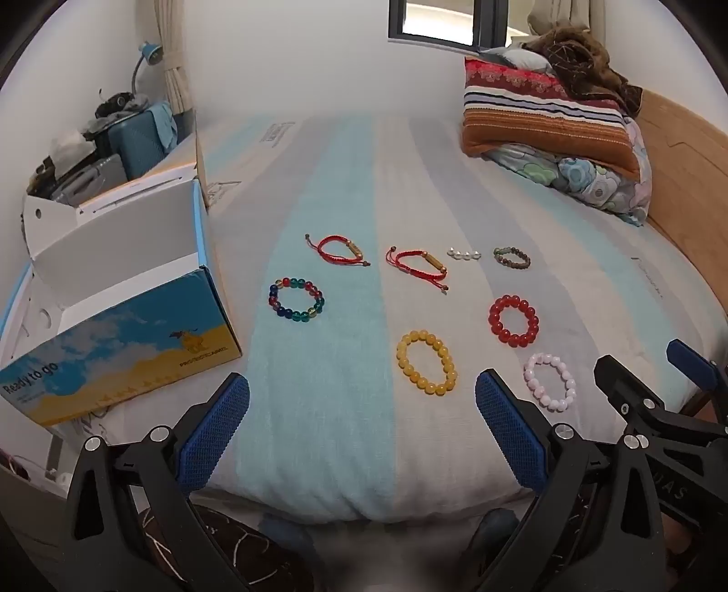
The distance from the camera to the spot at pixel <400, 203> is 52.3 centimetres.
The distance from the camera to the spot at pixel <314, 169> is 66.0 centimetres.
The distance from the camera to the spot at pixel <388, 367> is 27.0 centimetres.
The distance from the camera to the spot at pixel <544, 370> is 26.6 centimetres.
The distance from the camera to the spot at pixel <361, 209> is 49.3 centimetres.
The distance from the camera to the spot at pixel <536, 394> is 24.2 centimetres.
